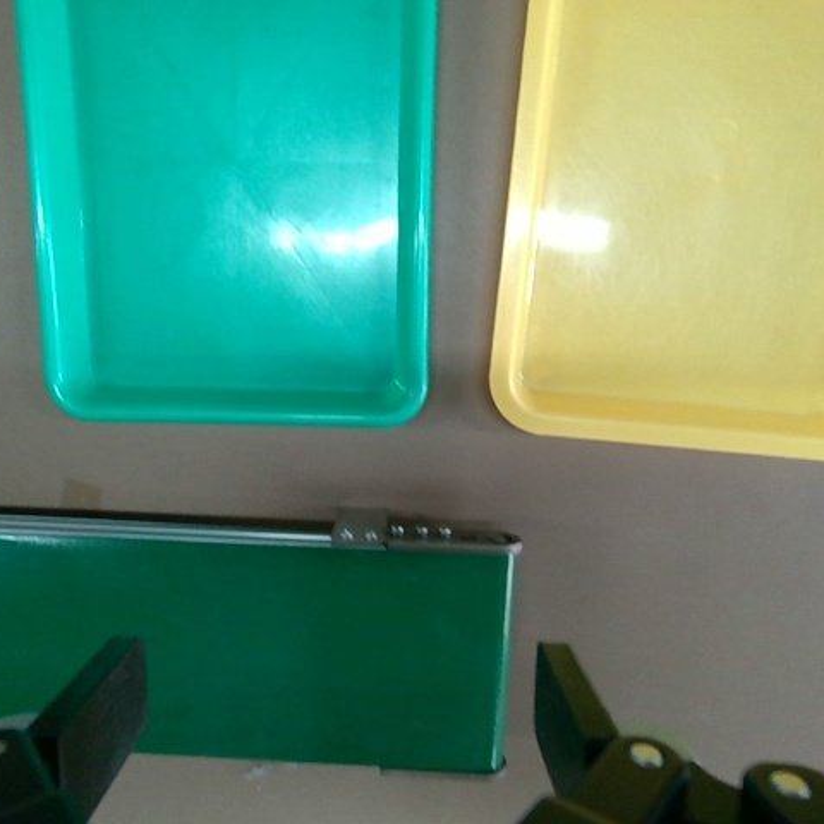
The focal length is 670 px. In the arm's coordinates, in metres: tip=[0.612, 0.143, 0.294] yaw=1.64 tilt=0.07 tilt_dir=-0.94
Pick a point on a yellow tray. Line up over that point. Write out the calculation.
Yellow tray: pixel (713, 225)
Spot straight below the gripper: (394, 436)
Gap right in the picture ≈ 0.205 m
Gap up in the picture ≈ 0.138 m
Picture right, in the arm's axes = (cos(yaw), sin(yaw)) = (cos(1.64), sin(1.64)) = (-0.069, 0.998)
Picture up, in the arm's axes = (-sin(yaw), cos(yaw)) = (-0.998, -0.069)
Move = gap right × picture right + gap up × picture up = 0.205 × (-0.069, 0.998) + 0.138 × (-0.998, -0.069) = (-0.152, 0.195) m
New position = tip + move = (0.612, 0.143) + (-0.152, 0.195) = (0.460, 0.338) m
Length of the move = √((-0.152)² + 0.195²) = 0.247 m
Lined up to begin with (within 0.02 m)? 0.247 ≥ 0.02, so no
